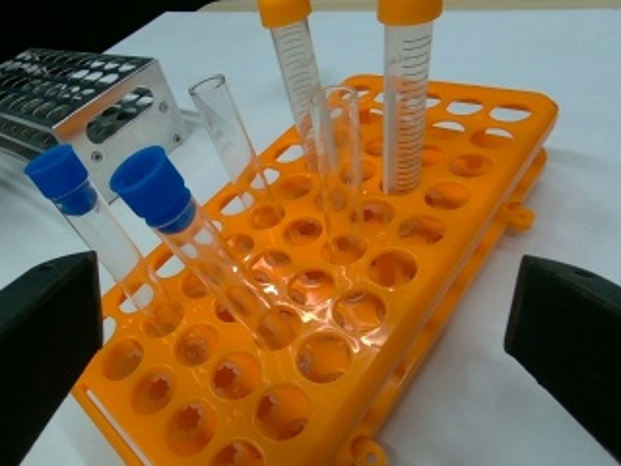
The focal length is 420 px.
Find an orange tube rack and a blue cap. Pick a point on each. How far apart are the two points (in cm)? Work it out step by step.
Orange tube rack: at (195, 399), depth ≈ 14.6 cm
Blue cap: at (146, 183), depth ≈ 9.9 cm
Gap across the image ≈ 6.9 cm
Depth gap = 14.6 - 9.9 = 4.7 cm
Distance = sqrt(gap across the image^2 + depth gap^2) = sqrt(6.9^2 + 4.7^2) = 8.3 cm
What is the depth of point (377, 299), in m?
0.154
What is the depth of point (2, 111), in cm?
34.6
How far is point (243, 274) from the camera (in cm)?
13.5
